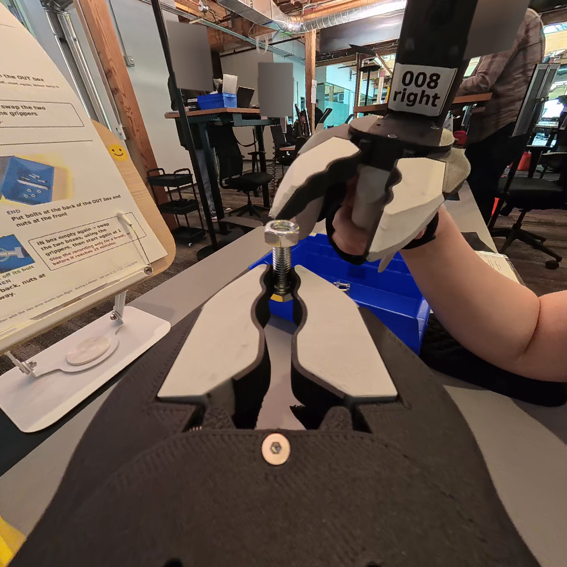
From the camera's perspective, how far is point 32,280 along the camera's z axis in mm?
273

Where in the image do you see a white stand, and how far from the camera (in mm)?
(76,368), 375 mm

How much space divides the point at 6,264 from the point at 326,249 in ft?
1.656

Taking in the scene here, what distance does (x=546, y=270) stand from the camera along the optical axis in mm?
1787

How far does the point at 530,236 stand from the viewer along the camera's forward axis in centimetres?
195.4

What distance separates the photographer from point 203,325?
86 mm

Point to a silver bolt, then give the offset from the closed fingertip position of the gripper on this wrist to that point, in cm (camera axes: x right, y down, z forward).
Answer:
(281,260), offset (-0.1, -0.3, -2.3)

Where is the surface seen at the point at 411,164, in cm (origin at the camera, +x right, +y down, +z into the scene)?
(7.6, -7.0, 14.1)

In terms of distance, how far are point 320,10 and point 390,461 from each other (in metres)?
6.922

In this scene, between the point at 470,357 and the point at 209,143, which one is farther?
the point at 209,143

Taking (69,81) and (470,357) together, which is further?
(69,81)

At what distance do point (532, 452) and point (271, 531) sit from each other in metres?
0.380

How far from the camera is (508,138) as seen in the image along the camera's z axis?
5.205 feet

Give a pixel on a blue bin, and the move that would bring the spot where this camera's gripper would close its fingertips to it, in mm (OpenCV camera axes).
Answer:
[383, 296], offset (214, 36, 362)

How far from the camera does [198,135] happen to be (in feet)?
7.884

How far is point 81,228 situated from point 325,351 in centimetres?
38.0

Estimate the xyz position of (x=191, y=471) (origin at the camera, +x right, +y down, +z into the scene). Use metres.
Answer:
(-0.018, 0.037, 0.047)

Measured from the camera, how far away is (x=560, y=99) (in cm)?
390.2

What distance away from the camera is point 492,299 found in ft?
0.930

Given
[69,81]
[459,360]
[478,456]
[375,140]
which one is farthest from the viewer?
[69,81]

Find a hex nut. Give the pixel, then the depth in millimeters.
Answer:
(281, 235), 111 millimeters
